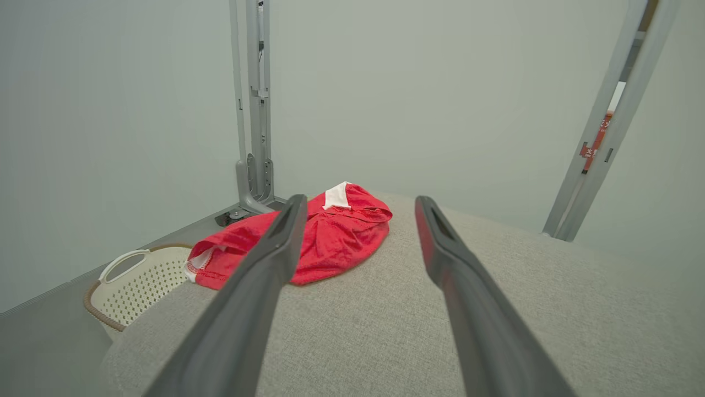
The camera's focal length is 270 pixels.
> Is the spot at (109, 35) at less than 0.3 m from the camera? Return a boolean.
false
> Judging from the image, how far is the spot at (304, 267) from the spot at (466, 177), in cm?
62.9 cm
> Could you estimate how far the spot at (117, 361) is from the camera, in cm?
25.1 cm
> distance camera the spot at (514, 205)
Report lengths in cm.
75.9 cm
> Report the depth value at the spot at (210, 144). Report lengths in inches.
35.1 in
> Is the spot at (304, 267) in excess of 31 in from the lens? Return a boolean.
false
